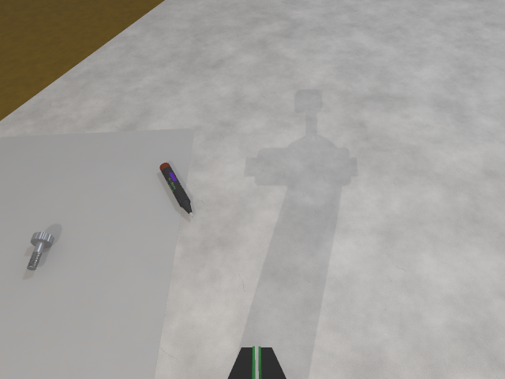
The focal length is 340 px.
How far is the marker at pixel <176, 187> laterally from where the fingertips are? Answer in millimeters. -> 108 millimeters left
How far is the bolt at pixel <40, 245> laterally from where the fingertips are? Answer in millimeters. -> 264 millimeters left
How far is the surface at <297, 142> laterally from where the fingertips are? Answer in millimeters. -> 67 millimeters right
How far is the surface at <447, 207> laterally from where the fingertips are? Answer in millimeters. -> 247 millimeters right
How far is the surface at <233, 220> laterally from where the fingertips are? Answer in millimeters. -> 27 millimeters left
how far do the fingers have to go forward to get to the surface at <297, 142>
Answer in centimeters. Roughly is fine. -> roughly 44 centimeters
